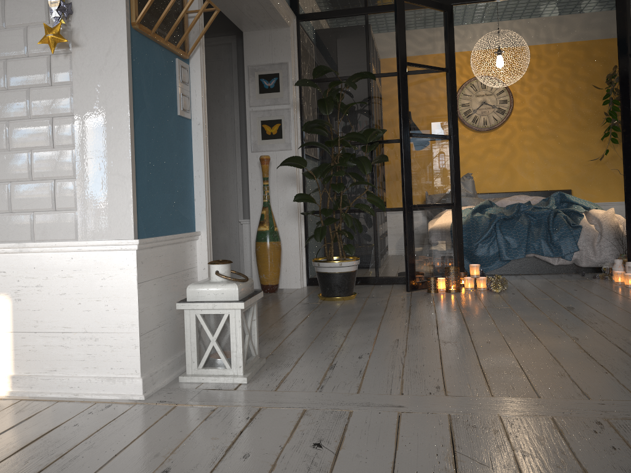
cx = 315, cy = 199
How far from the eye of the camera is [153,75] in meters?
2.24

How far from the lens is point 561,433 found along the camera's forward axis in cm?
159

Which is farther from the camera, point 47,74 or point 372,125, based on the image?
point 372,125

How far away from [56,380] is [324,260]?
7.01 feet

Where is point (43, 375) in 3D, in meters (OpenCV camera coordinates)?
(-1.06, 0.68, 2.12)

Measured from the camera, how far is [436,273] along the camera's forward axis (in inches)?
171

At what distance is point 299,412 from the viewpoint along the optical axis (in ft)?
6.01

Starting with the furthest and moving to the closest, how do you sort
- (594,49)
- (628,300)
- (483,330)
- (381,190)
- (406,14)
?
1. (594,49)
2. (381,190)
3. (406,14)
4. (628,300)
5. (483,330)

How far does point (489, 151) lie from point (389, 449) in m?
6.02

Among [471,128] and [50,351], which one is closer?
[50,351]

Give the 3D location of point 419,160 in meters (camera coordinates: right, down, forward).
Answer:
(0.82, -0.30, 4.27)

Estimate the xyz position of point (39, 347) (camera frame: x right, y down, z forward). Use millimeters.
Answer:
(-1073, 576, 2122)

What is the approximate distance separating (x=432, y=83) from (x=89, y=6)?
9.64 feet

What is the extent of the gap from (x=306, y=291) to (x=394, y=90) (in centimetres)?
184

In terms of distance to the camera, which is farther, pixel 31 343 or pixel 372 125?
pixel 372 125

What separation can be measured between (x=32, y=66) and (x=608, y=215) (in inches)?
181

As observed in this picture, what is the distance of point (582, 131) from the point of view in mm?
6823

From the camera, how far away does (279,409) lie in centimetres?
187

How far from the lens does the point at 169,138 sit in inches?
93.0

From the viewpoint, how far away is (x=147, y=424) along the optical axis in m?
1.79

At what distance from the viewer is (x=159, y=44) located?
2306mm

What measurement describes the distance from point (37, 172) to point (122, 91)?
0.46 metres

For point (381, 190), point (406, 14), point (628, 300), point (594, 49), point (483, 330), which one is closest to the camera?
point (483, 330)
